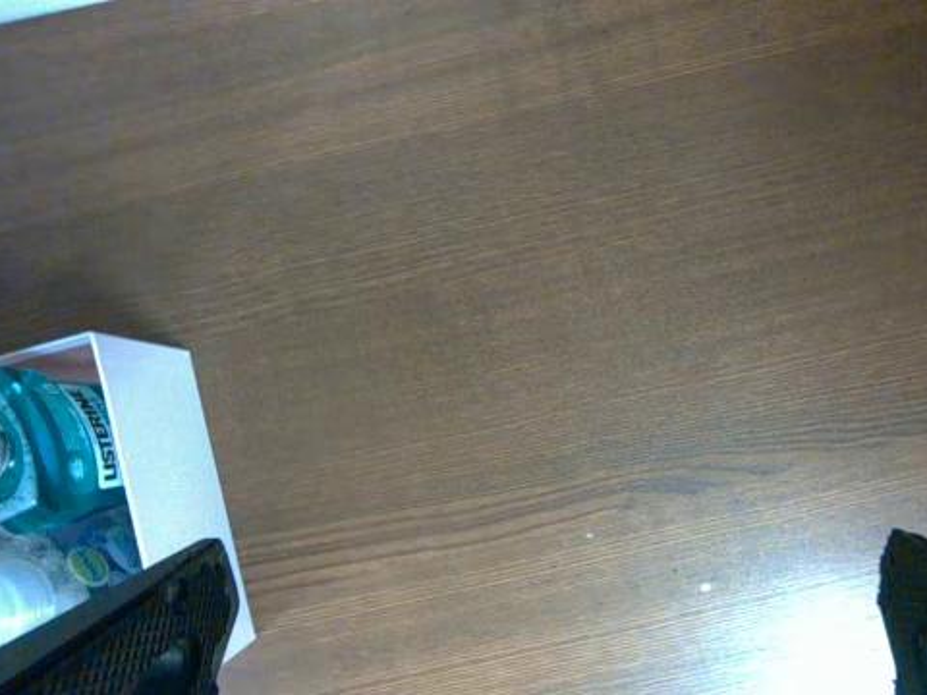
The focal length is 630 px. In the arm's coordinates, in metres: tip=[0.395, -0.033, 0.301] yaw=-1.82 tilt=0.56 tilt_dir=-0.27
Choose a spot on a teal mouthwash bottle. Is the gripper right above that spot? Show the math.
Teal mouthwash bottle: pixel (20, 450)
Spot straight below the gripper: (532, 463)
Offset right in the picture ≈ -0.229 m
Offset up in the picture ≈ 0.010 m
Picture right, in the arm's axes = (cos(yaw), sin(yaw)) = (cos(-1.82), sin(-1.82)) = (-0.247, -0.969)
Picture up, in the arm's axes = (-sin(yaw), cos(yaw)) = (0.969, -0.247)
Move = offset right × picture right + offset up × picture up = -0.229 × (-0.247, -0.969) + 0.010 × (0.969, -0.247) = (0.066, 0.219) m
New position = tip + move = (0.395, -0.033) + (0.066, 0.219) = (0.461, 0.186) m
Distance to move = √(0.066² + 0.219²) = 0.229 m
Lined up (within 0.02 m)? 0.229 ≥ 0.02, so no
